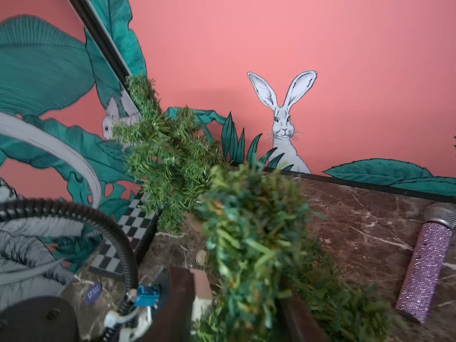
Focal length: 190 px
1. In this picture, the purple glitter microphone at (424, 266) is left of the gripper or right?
That's right.
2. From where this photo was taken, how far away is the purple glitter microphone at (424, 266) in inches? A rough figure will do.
Estimated at 14 in.
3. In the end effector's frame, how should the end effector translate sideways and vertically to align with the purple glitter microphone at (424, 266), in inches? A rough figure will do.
You'd move 14 in to the right and 8 in down.
